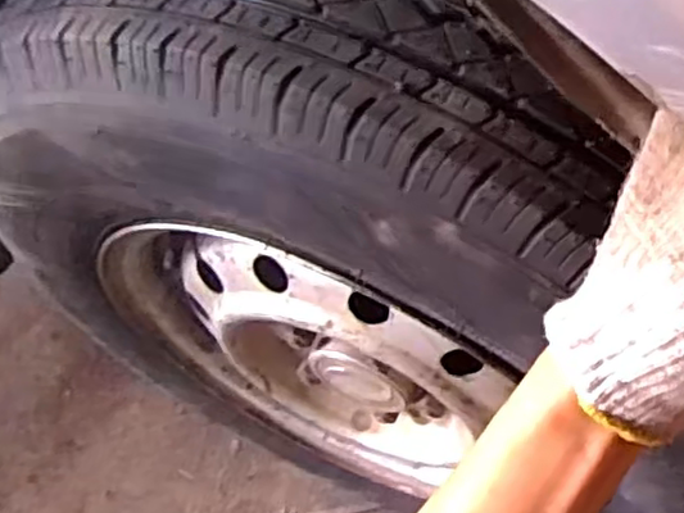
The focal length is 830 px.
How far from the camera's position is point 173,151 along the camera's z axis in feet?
1.364

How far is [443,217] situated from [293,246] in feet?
0.342

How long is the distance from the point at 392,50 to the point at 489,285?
4.36 inches

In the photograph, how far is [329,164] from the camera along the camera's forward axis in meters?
0.373

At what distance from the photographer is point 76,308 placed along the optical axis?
748 mm

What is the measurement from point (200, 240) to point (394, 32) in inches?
10.12

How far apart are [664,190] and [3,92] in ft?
1.280

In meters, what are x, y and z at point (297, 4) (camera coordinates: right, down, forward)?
(-0.016, -0.108, 0.380)

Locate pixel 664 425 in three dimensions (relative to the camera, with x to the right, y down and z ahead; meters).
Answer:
(0.097, 0.051, 0.235)

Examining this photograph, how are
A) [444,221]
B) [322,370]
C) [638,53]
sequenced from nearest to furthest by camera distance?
[638,53], [444,221], [322,370]

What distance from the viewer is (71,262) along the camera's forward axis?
652mm

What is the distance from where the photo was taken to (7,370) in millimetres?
1249

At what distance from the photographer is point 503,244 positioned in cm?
36.1

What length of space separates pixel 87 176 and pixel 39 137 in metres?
0.030

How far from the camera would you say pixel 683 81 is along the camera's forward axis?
194 mm

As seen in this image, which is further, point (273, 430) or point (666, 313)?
point (273, 430)

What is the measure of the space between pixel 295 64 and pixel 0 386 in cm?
100.2

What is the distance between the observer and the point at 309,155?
14.80 inches

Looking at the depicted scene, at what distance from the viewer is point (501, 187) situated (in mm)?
351

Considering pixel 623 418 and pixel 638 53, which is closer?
pixel 638 53

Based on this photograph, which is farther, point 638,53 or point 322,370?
point 322,370

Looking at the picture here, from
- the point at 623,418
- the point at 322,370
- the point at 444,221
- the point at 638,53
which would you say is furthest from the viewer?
the point at 322,370

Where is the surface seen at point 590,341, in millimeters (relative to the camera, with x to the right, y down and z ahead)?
(71, 24, 226)
